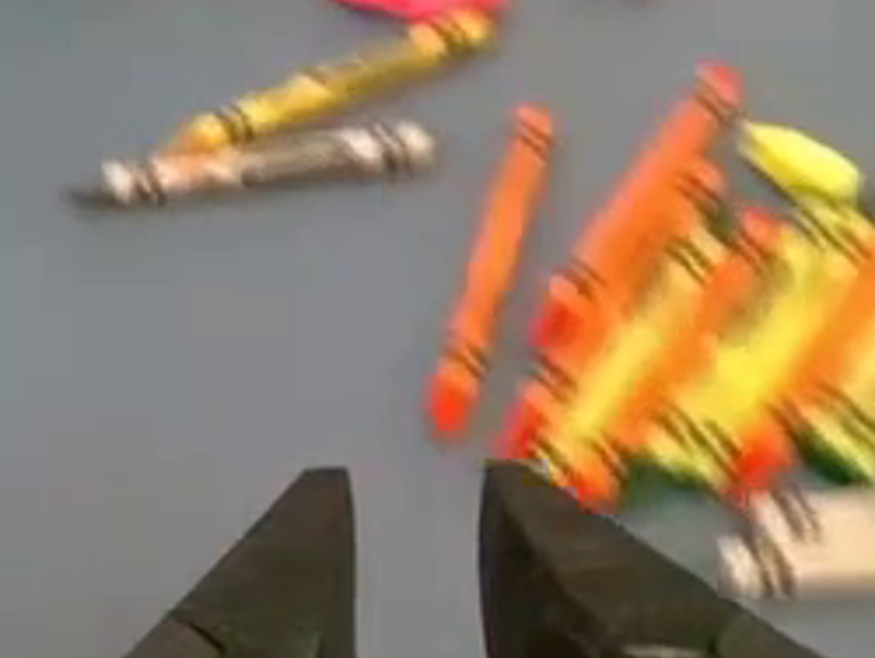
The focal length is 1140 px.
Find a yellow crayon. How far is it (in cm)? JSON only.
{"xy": [337, 85], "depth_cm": 28.9}
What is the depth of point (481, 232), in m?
0.273
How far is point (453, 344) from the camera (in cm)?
25.5
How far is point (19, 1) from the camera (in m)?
0.315
